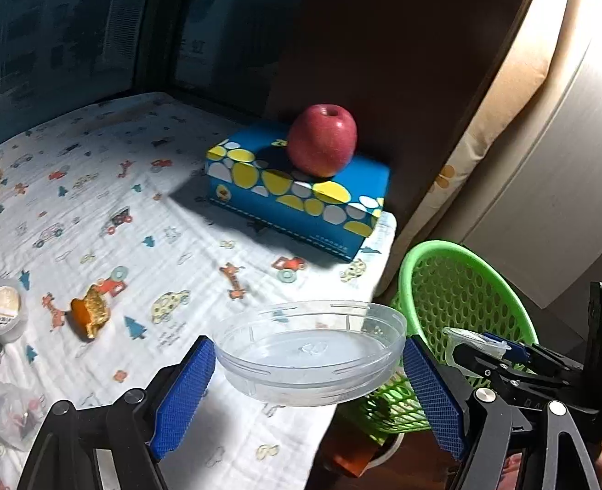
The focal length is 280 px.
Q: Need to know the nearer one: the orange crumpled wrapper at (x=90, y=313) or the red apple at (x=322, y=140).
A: The orange crumpled wrapper
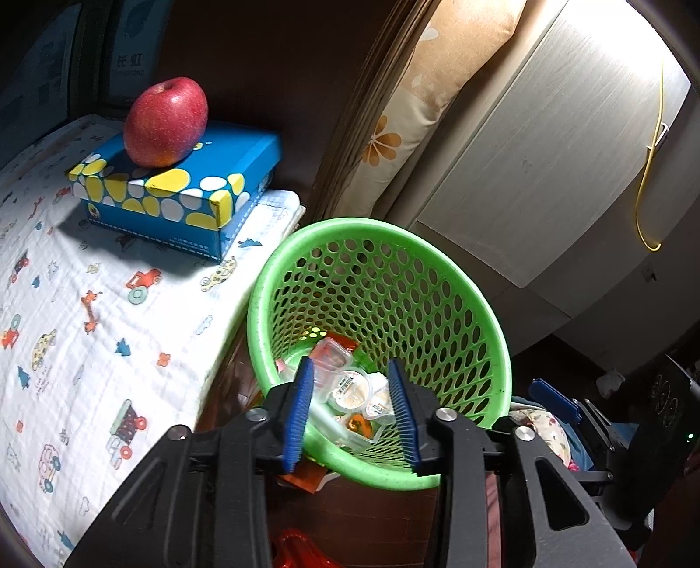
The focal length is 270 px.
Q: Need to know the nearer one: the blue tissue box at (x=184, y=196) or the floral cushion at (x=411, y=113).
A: The blue tissue box
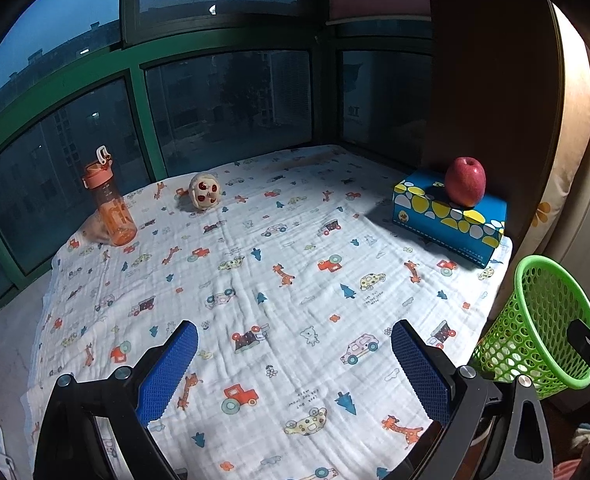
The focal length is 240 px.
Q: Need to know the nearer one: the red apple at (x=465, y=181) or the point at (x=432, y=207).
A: The red apple at (x=465, y=181)
